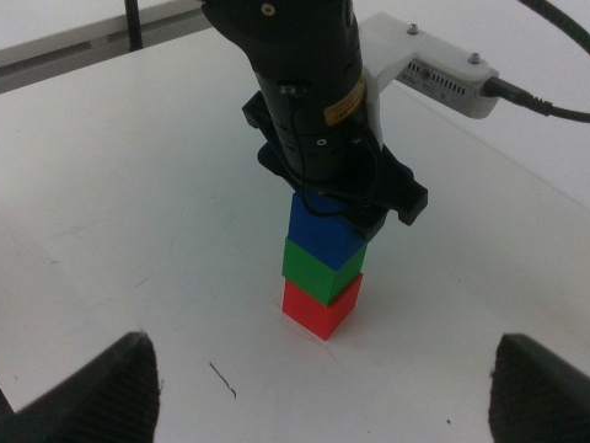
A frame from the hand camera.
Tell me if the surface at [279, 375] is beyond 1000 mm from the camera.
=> No.
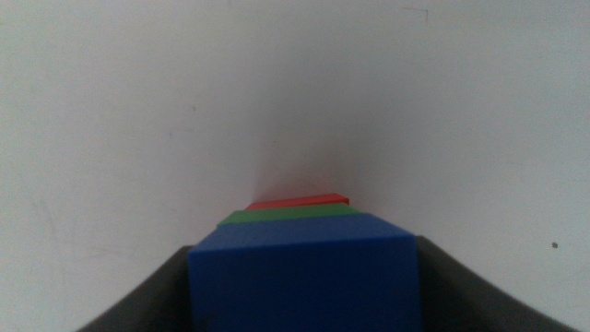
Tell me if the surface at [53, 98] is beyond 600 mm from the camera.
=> No.
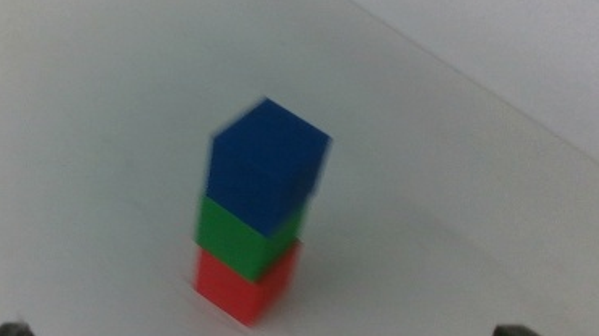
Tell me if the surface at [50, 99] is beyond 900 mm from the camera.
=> No.
